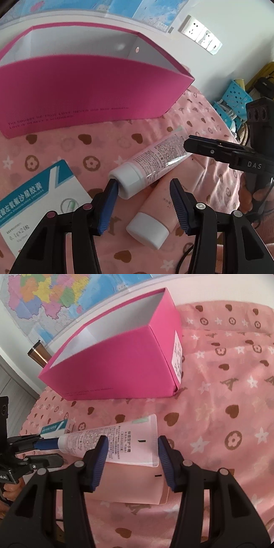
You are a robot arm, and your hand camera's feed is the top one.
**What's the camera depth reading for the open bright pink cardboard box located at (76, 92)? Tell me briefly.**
Estimated at 128 mm.

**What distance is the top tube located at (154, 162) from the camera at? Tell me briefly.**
It's roughly 134 mm from the lens.

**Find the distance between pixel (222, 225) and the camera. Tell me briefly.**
The depth is 52 mm.

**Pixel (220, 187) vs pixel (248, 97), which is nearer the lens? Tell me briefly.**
The closer one is pixel (220, 187).

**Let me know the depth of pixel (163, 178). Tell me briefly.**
Looks like 154 mm.

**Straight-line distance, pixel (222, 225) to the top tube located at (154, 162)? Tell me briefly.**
approx 93 mm

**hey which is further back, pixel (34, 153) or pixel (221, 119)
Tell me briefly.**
Pixel (221, 119) is farther.

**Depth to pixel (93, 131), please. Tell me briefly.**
Somewhere near 179 mm.

